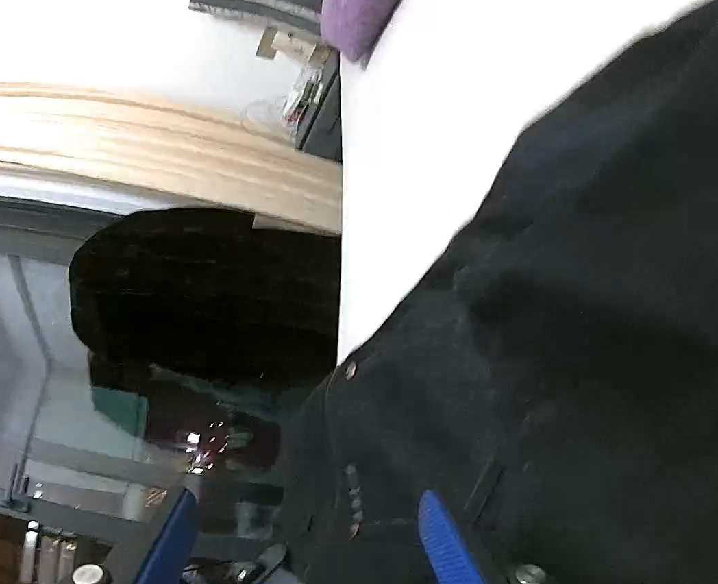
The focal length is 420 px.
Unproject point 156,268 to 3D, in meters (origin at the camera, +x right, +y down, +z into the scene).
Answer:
(-0.533, -0.079, 1.041)

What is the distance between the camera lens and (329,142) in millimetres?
1727

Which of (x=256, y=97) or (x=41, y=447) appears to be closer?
(x=41, y=447)

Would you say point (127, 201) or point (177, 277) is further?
point (127, 201)

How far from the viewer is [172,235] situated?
1092mm

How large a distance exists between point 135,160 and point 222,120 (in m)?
0.53

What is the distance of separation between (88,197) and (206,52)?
962mm

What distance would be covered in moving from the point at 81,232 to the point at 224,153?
0.70 metres

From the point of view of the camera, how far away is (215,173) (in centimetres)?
168.3

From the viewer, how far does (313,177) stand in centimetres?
189.5

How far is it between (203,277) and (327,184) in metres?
0.98

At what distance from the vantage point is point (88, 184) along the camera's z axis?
57.26 inches

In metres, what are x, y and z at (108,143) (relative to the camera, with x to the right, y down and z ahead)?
(-1.030, -0.693, 1.514)

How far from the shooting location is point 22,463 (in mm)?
1007

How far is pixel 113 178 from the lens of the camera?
145.4cm

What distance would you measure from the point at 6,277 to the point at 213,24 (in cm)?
150.9

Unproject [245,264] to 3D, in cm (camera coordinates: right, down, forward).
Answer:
(-31.4, -8.1, 115.7)

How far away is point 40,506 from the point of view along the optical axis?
913 millimetres

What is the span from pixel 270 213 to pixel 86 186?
799 millimetres

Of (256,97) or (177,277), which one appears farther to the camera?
(256,97)

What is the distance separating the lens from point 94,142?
4.885 feet
